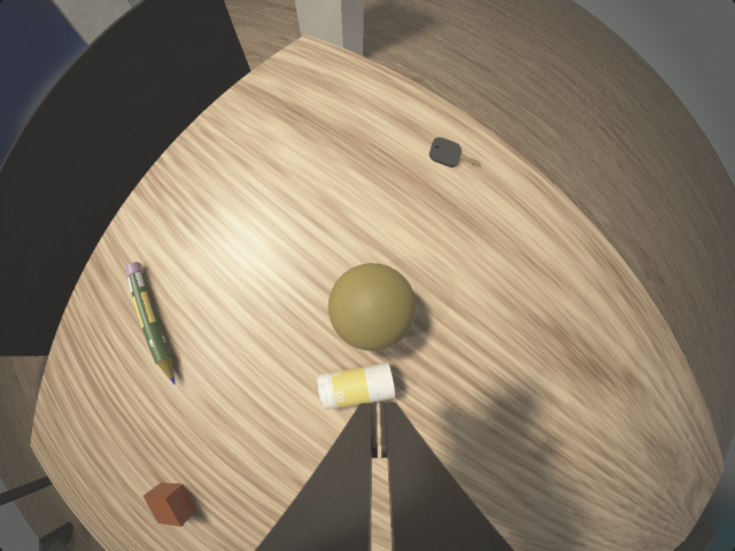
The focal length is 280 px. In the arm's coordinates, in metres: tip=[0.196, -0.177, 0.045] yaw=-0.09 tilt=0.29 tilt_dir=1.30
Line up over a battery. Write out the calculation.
Battery: pixel (356, 386)
Where the gripper would land: (369, 366)
Gap right in the picture ≈ -0.009 m
Gap up in the picture ≈ -0.011 m
Picture right, in the arm's axes = (cos(yaw), sin(yaw)) = (cos(-0.09), sin(-0.09)) = (0.996, -0.090)
Picture up, in the arm's axes = (-sin(yaw), cos(yaw)) = (0.090, 0.996)
Move = gap right × picture right + gap up × picture up = -0.009 × (0.996, -0.090) + (-0.011) × (0.090, 0.996) = (-0.010, -0.010) m
New position = tip + move = (0.196, -0.177) + (-0.010, -0.010) = (0.186, -0.187) m
Distance to move = √((-0.010)² + (-0.010)²) = 0.014 m
Lined up before moving (within 0.02 m)? 0.014 < 0.02, so yes
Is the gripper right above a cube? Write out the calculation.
Cube: pixel (170, 504)
Where the gripper would land: (369, 366)
Gap right in the picture ≈ -0.177 m
Gap up in the picture ≈ -0.137 m
Picture right, in the arm's axes = (cos(yaw), sin(yaw)) = (cos(-0.09), sin(-0.09)) = (0.996, -0.090)
Picture up, in the arm's axes = (-sin(yaw), cos(yaw)) = (0.090, 0.996)
Move = gap right × picture right + gap up × picture up = -0.177 × (0.996, -0.090) + (-0.137) × (0.090, 0.996) = (-0.189, -0.121) m
New position = tip + move = (0.196, -0.177) + (-0.189, -0.121) = (0.007, -0.298) m
Distance to move = √((-0.189)² + (-0.121)²) = 0.224 m
Lined up (within 0.02 m)? 0.224 ≥ 0.02, so no
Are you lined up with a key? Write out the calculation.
Key: pixel (449, 153)
Where the gripper would land: (369, 366)
Gap right in the picture ≈ 0.077 m
Gap up in the picture ≈ 0.175 m
Picture right, in the arm's axes = (cos(yaw), sin(yaw)) = (cos(-0.09), sin(-0.09)) = (0.996, -0.090)
Picture up, in the arm's axes = (-sin(yaw), cos(yaw)) = (0.090, 0.996)
Move = gap right × picture right + gap up × picture up = 0.077 × (0.996, -0.090) + 0.175 × (0.090, 0.996) = (0.092, 0.167) m
New position = tip + move = (0.196, -0.177) + (0.092, 0.167) = (0.288, -0.010) m
Distance to move = √(0.092² + 0.167²) = 0.191 m
Lined up (within 0.02 m)? 0.191 ≥ 0.02, so no
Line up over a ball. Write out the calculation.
Ball: pixel (372, 307)
Where the gripper would land: (369, 366)
Gap right in the picture ≈ 0.001 m
Gap up in the picture ≈ 0.039 m
Picture right, in the arm's axes = (cos(yaw), sin(yaw)) = (cos(-0.09), sin(-0.09)) = (0.996, -0.090)
Picture up, in the arm's axes = (-sin(yaw), cos(yaw)) = (0.090, 0.996)
Move = gap right × picture right + gap up × picture up = 0.001 × (0.996, -0.090) + 0.039 × (0.090, 0.996) = (0.005, 0.039) m
New position = tip + move = (0.196, -0.177) + (0.005, 0.039) = (0.201, -0.138) m
Distance to move = √(0.005² + 0.039²) = 0.039 m
Lined up before moving (within 0.02 m)? 0.039 ≥ 0.02, so no
